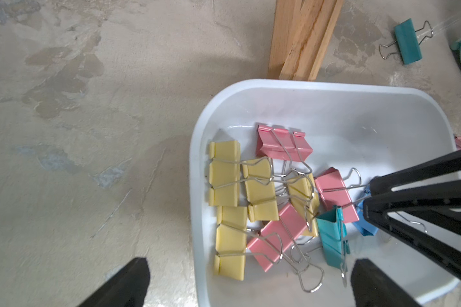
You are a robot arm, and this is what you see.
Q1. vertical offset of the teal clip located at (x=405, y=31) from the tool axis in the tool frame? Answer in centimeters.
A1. 8.7 cm up.

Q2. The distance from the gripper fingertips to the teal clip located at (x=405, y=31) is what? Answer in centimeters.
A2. Around 33.3 cm.

